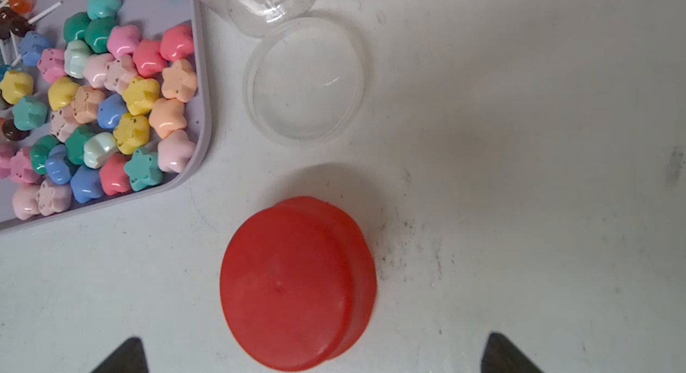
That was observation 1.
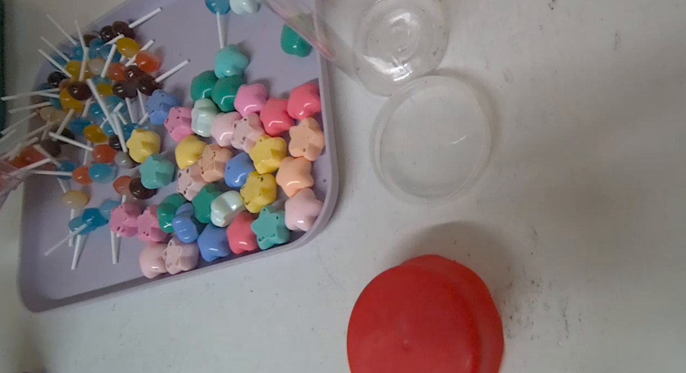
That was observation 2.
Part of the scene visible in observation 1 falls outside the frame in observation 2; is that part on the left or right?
right
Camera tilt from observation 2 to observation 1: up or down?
down
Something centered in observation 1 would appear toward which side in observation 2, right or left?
right
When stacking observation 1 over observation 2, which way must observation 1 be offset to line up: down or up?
down
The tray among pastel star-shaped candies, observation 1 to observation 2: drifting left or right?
right
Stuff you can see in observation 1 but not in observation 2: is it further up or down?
down
